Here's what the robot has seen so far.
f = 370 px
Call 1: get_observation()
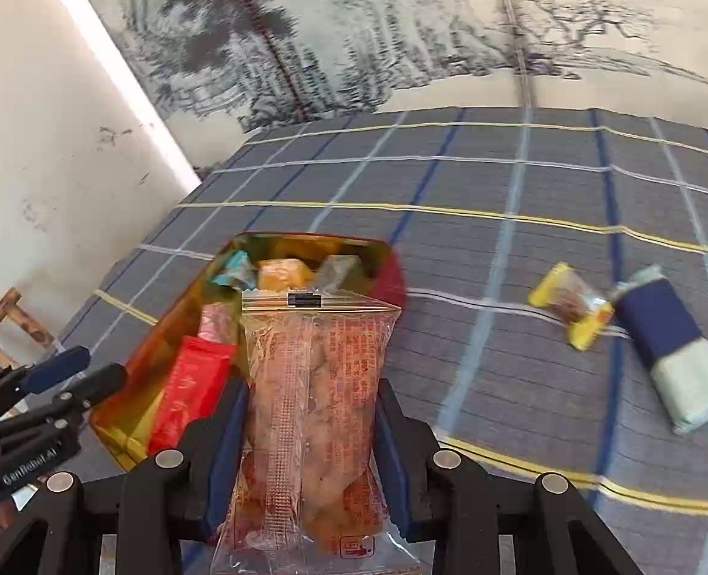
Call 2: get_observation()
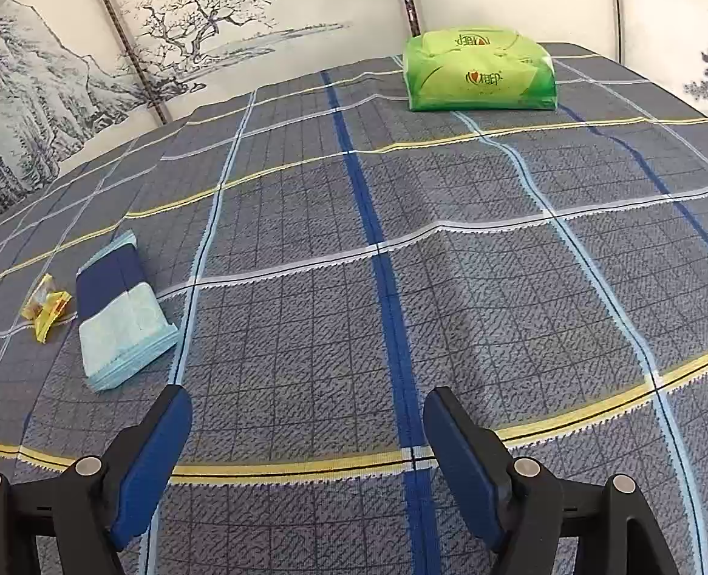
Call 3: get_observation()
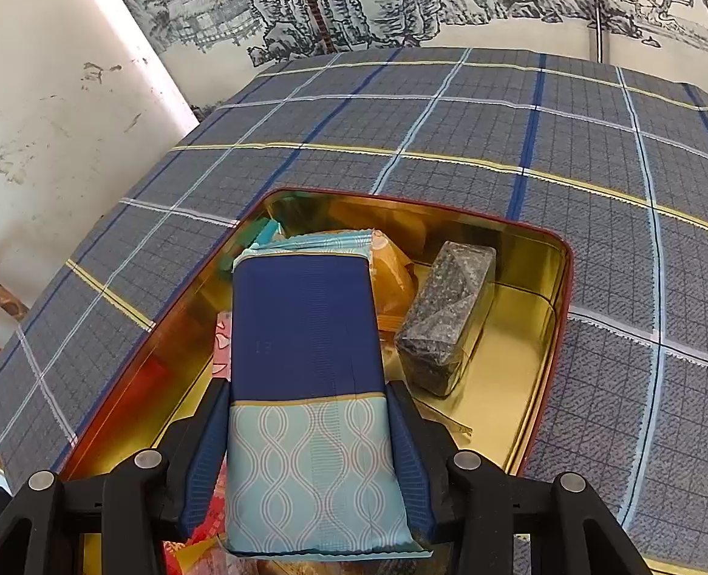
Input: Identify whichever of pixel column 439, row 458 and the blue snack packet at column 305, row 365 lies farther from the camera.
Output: the blue snack packet at column 305, row 365
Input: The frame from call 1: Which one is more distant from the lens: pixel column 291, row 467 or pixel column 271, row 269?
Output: pixel column 271, row 269
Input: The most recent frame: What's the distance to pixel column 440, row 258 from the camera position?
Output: 0.174 m
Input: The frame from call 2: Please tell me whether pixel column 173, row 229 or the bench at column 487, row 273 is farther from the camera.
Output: pixel column 173, row 229
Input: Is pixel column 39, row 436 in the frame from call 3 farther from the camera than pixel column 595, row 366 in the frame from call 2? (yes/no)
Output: yes
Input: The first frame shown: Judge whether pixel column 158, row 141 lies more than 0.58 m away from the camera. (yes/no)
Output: yes
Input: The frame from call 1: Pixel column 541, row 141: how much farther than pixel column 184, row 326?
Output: 0.090 m
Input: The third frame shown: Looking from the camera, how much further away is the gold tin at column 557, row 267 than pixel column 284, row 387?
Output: 0.046 m
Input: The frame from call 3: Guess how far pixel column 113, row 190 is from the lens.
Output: 0.848 m
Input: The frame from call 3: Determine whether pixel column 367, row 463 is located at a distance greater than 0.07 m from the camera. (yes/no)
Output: yes
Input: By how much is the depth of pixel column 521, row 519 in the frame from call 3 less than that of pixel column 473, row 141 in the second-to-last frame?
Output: 0.187 m
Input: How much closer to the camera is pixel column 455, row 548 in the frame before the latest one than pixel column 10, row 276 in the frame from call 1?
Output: 0.611 m
